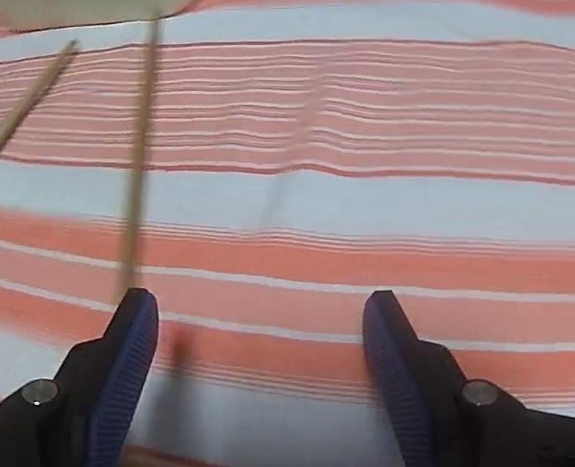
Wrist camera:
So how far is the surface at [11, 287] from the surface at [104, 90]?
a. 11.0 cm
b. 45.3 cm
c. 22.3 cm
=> a
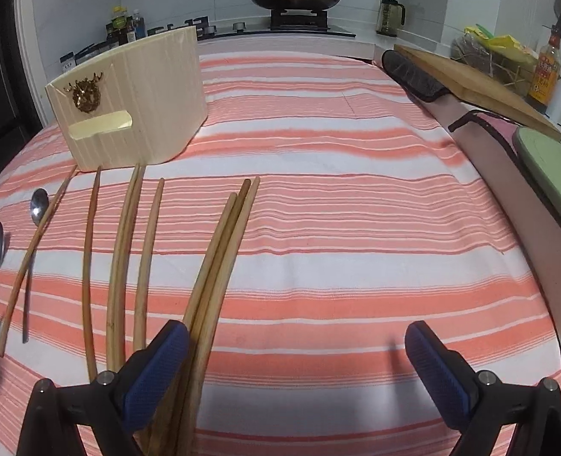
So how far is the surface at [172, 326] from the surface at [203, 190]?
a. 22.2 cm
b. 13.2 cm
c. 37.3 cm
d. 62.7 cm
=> b
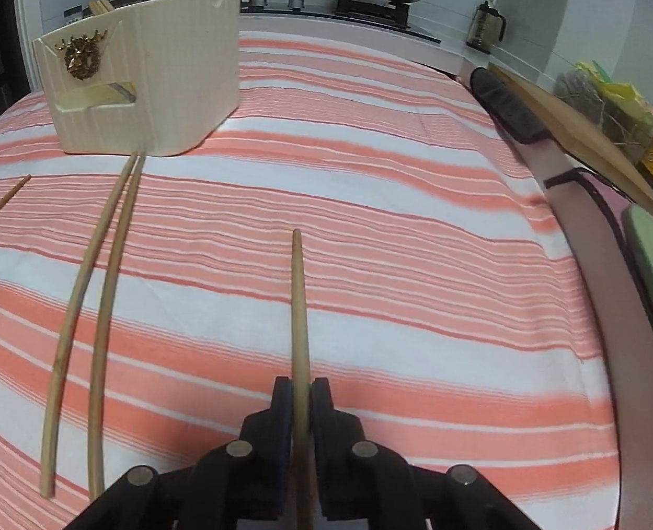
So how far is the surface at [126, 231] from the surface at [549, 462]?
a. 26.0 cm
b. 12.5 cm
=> a
